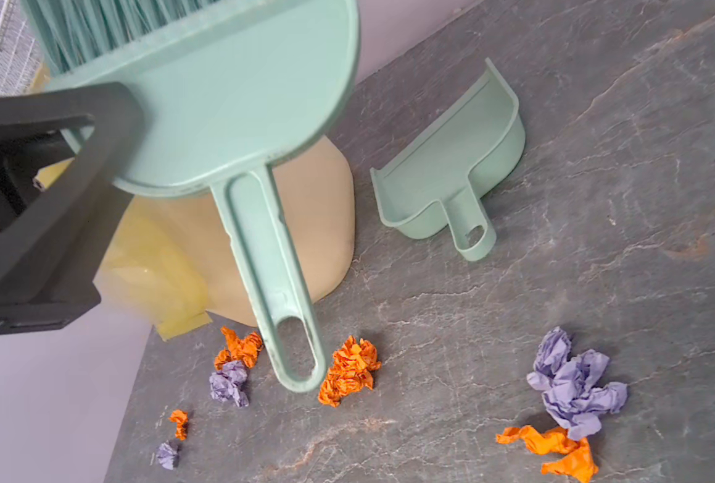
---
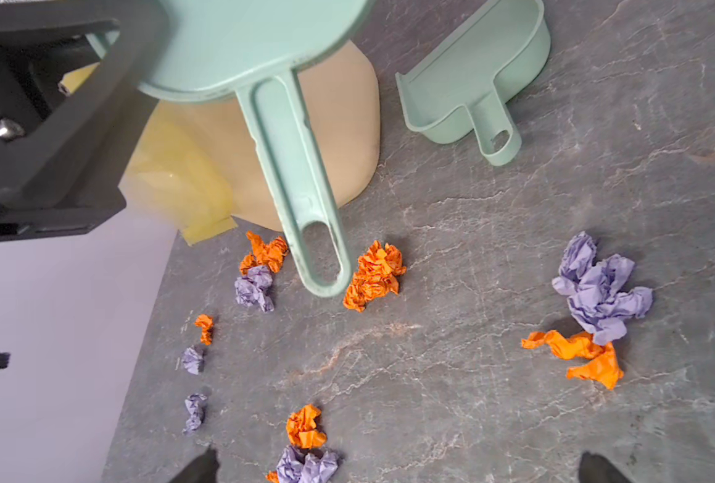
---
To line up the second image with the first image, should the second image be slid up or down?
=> down
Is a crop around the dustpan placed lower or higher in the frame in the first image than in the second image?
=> lower
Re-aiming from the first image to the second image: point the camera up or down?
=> down
